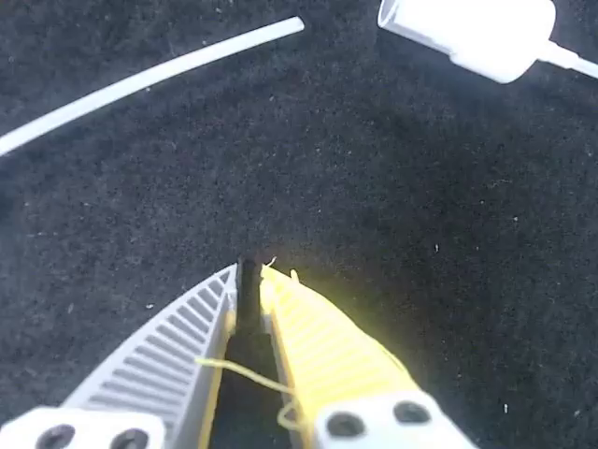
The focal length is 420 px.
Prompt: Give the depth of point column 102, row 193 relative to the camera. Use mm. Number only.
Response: 117

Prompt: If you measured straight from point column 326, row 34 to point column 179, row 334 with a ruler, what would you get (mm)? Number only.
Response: 93

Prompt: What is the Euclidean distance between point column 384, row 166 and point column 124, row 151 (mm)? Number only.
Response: 76

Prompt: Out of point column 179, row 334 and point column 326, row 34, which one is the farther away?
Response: point column 326, row 34

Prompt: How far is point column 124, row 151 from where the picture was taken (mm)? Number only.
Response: 117

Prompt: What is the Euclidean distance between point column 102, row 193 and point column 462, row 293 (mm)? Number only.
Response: 113

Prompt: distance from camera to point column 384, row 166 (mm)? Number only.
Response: 130

